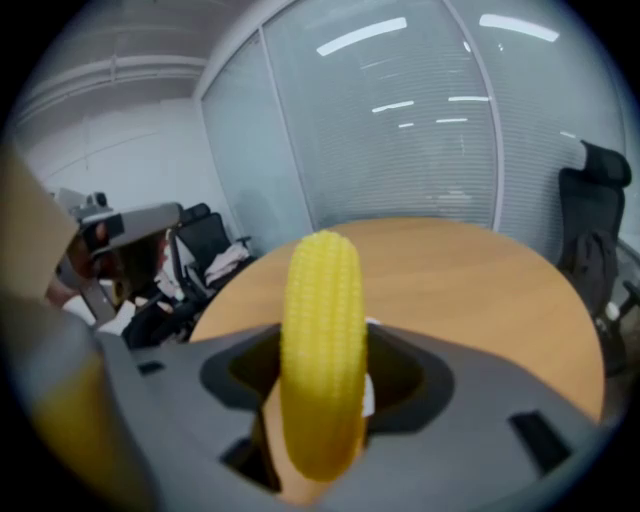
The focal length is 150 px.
1. Guess how far pixel (283, 170) is from the lens. Answer in meters. Leave out the unit.
0.96
2. how far is pixel (416, 254) from pixel (274, 174) in real life
Answer in meters. Leave out the unit.
1.06
3. What's the as-the-crow-flies distance from pixel (192, 163) to pixel (283, 170) (meters)? Leave out the unit.
1.22
4. Is pixel (348, 124) set back farther from the camera than pixel (447, 308)? Reply YES or NO.
YES
5. Between pixel (447, 308) and pixel (452, 266), how far is it (meters)? Leave out the unit.
0.15
6. How far is pixel (274, 174) from me, looking through this camera (meters)? Leave out the unit.
1.01
7. Measured from the camera, is pixel (452, 266) farther than pixel (416, 254)? Reply YES or NO.
NO
8. Estimate the camera's range to pixel (192, 163). Answer in meters. Leave out the unit.
1.19
